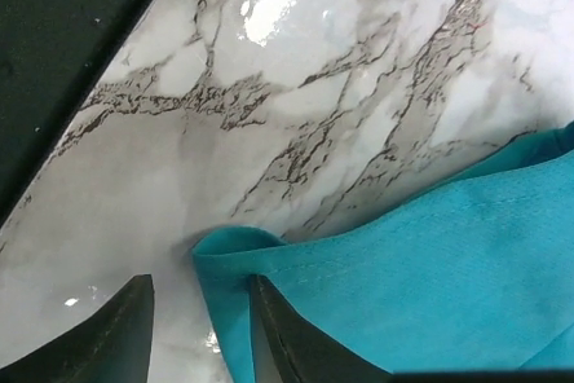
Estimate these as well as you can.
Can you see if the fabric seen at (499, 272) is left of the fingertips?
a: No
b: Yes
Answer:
a
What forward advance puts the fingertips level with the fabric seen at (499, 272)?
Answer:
1.0 cm
